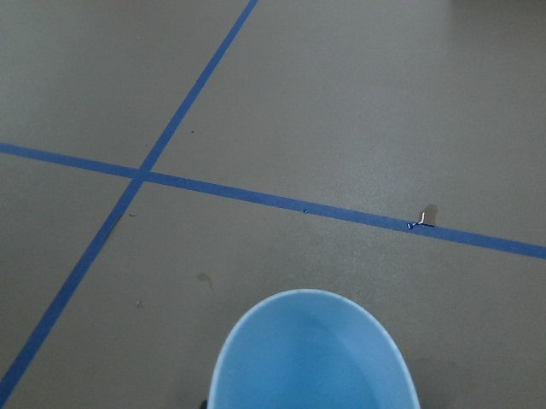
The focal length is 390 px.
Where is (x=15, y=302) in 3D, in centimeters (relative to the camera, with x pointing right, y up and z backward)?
(-16.5, -6.4, -25.2)

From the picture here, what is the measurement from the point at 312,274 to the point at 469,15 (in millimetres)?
379

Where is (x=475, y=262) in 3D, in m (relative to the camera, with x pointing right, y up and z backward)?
(0.134, -0.039, -0.259)

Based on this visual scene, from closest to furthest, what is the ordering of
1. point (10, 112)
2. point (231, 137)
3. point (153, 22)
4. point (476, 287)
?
point (476, 287), point (231, 137), point (10, 112), point (153, 22)

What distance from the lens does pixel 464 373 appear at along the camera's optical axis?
0.22 metres

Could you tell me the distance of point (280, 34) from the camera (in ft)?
1.42

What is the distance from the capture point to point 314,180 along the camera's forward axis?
12.05 inches

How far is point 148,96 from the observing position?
37.5 centimetres

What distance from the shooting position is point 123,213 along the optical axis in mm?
292

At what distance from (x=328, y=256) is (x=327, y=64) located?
0.730 ft

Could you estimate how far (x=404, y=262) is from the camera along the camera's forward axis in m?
0.26

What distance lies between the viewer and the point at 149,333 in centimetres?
23.7

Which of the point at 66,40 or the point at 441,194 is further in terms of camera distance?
the point at 66,40

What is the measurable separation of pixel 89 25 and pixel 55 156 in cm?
21.5

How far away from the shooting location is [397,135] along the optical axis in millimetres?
333

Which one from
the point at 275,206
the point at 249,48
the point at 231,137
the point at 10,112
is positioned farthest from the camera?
the point at 249,48

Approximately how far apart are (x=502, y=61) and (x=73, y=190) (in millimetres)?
416

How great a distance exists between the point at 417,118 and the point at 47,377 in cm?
33.3

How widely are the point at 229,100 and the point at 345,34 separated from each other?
0.527 feet

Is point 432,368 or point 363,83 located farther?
point 363,83

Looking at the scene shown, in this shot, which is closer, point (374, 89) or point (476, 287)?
point (476, 287)

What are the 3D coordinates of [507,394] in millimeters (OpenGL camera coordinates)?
(126, -104, -211)

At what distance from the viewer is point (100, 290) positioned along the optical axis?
25.5cm
